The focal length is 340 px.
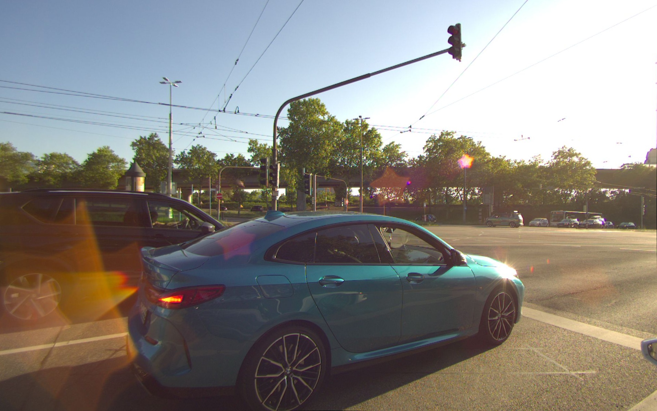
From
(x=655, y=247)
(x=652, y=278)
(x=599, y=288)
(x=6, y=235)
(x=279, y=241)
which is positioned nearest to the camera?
(x=279, y=241)

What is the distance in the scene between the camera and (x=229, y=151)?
58.7m

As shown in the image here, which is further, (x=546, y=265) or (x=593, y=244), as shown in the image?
(x=593, y=244)

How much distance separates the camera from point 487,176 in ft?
220

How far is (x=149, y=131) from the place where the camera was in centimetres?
6812

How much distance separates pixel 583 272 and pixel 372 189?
70.4 metres

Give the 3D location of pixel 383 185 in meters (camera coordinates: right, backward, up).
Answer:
(12.21, -79.16, 5.10)

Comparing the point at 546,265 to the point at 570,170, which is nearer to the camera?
the point at 546,265

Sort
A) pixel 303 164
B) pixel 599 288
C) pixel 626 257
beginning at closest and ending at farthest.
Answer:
pixel 599 288 < pixel 626 257 < pixel 303 164

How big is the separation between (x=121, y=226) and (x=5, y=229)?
3.99 feet

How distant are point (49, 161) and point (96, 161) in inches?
604

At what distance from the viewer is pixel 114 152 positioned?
75.5 meters

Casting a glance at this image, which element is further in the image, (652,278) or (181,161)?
(181,161)

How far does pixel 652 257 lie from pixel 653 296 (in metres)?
7.42

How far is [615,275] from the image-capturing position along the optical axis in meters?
8.19

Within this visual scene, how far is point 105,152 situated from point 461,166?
251ft

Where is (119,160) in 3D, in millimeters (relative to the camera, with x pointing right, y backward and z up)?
(-48641, -77615, 10443)

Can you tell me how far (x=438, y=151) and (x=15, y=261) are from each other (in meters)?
71.1

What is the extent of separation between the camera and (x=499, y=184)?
6539 cm

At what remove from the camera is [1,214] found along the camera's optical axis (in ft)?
13.6

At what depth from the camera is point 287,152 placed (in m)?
48.4

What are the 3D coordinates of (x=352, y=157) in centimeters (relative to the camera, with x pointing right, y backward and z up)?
(368, -5668, 818)

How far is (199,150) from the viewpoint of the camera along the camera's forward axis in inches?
2915
